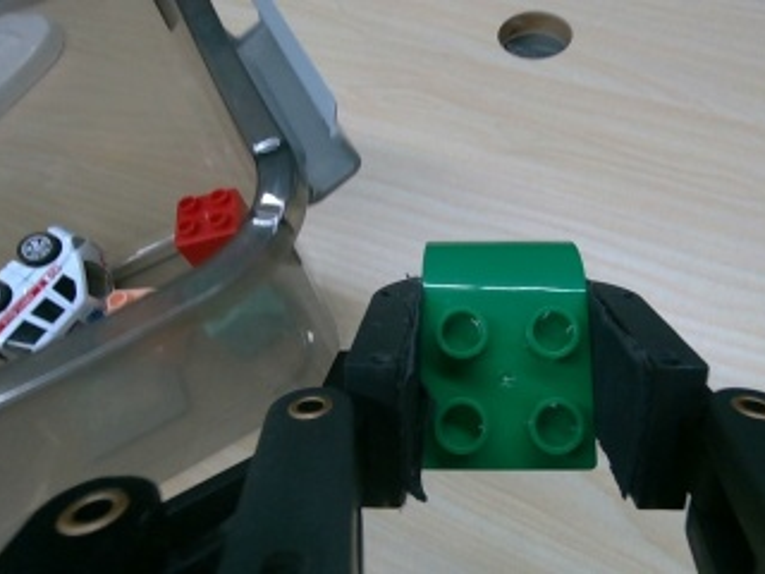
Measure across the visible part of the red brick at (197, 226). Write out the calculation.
True size ≈ 4.1 cm
Endpoints: (176, 247), (234, 190)
Apparent size = √((234 - 176)² + (247 - 190)²) = 81 px
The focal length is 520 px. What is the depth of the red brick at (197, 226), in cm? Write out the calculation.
Distance = focal length · true size / apparent size = 520 · 4.1 / 81 = 26.3 cm
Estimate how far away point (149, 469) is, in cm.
20.6
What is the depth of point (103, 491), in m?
0.058
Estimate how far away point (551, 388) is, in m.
0.095
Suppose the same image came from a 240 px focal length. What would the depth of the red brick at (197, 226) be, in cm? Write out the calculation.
Distance = focal length · true size / apparent size = 240 · 4.1 / 81 = 12.1 cm
